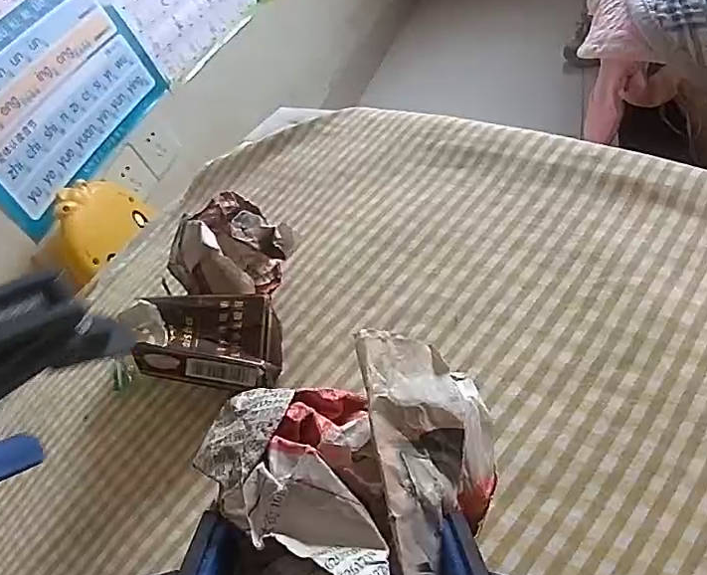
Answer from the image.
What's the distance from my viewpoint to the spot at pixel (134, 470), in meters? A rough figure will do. Looks like 0.30 meters.
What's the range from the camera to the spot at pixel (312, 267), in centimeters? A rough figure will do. It's 35 centimeters away.
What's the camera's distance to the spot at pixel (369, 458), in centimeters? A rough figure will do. The camera is 11 centimeters from the spot at pixel (369, 458).
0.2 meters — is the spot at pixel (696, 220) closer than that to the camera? no
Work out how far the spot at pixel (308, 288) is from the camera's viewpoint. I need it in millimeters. About 338 millimeters.
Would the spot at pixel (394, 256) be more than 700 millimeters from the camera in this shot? no
